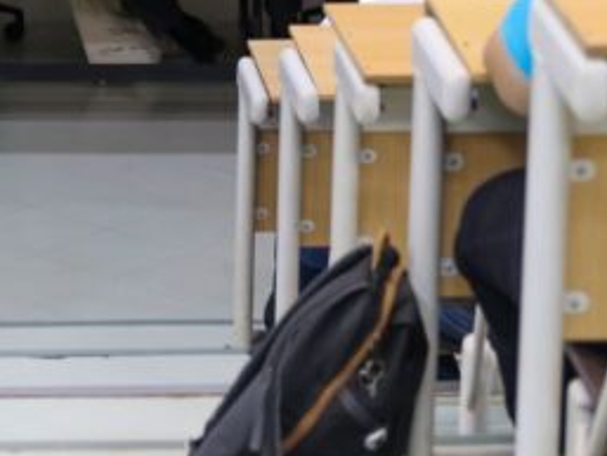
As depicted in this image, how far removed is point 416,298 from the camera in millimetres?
2833

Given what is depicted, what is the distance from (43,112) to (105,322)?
1.65 metres

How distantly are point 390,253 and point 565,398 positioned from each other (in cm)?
39

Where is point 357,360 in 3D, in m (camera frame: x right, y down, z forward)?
(0.06, 0.15, 2.87)

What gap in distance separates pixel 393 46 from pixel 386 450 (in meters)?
0.61

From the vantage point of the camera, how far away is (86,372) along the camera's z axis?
165 inches

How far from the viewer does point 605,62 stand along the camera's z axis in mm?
2115

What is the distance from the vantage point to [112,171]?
592 cm

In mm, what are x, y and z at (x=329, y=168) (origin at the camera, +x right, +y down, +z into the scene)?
(39, -90, 3946)

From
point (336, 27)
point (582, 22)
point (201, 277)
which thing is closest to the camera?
point (582, 22)

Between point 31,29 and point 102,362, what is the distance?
2.99m

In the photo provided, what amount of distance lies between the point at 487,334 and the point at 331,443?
0.50 m

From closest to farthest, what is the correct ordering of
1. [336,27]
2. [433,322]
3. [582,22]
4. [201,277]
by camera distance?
1. [582,22]
2. [433,322]
3. [336,27]
4. [201,277]

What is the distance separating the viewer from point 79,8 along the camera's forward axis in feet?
21.2

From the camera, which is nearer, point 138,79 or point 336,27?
point 336,27

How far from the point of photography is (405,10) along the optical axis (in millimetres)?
3477

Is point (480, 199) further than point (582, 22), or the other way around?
point (480, 199)

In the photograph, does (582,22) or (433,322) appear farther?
(433,322)

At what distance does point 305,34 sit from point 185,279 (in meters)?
1.27

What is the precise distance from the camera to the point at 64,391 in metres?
3.96

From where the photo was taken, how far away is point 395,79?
3.17m

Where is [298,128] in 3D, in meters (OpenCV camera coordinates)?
(-0.01, -0.15, 3.90)

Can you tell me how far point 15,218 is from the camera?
5.53 metres
